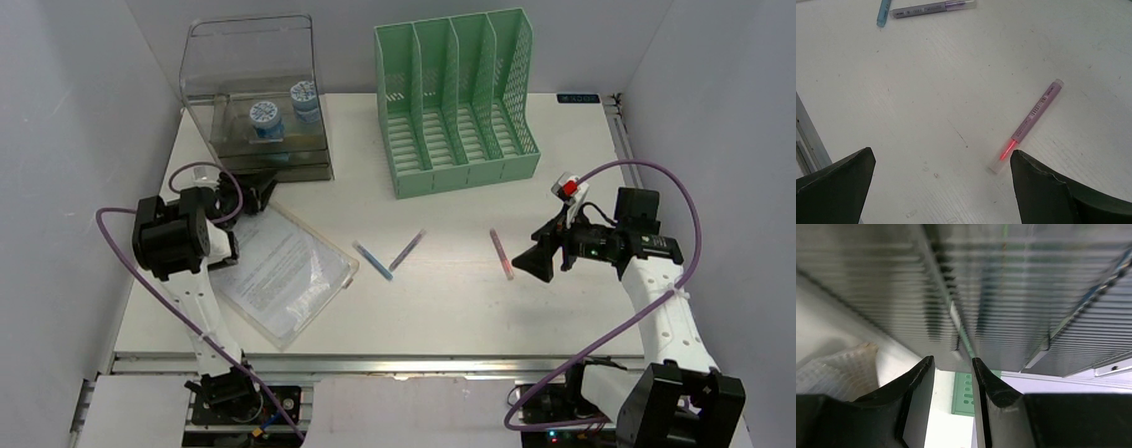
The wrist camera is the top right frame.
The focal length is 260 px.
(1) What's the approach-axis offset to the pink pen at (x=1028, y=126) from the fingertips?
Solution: ~9.0 centimetres
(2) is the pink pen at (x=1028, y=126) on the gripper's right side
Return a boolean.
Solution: True
